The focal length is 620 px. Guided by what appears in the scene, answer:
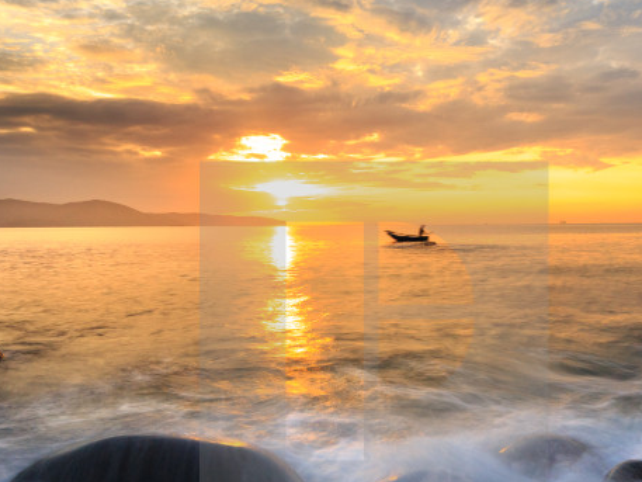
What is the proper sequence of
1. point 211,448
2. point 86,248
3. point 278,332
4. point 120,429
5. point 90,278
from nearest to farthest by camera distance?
point 211,448, point 120,429, point 278,332, point 90,278, point 86,248

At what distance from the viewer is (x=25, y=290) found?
2383 centimetres

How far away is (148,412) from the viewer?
9.64 m

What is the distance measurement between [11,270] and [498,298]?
2384 centimetres

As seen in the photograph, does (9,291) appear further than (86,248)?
No

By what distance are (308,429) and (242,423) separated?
1033 mm

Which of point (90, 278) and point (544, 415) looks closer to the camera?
point (544, 415)

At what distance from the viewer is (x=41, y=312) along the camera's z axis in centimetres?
1873

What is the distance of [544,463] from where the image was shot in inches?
261

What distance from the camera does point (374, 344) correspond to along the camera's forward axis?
1452 cm

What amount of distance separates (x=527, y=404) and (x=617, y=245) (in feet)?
162

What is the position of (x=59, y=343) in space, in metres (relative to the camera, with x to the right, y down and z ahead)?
(-5.88, 2.47, 14.57)

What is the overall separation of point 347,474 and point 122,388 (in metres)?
5.57

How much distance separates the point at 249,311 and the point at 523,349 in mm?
9453

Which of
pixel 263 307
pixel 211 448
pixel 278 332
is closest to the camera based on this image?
pixel 211 448

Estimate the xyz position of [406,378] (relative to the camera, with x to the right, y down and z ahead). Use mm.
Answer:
(1639, 2643, 11298)

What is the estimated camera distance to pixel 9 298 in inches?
850

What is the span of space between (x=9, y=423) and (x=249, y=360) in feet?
17.3

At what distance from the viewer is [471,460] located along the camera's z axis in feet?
23.0

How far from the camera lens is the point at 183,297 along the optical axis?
22.6m

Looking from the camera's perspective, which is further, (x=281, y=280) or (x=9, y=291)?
(x=281, y=280)

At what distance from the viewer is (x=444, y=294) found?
924 inches

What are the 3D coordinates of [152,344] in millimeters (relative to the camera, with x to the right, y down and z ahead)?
(-3823, 2519, 14559)
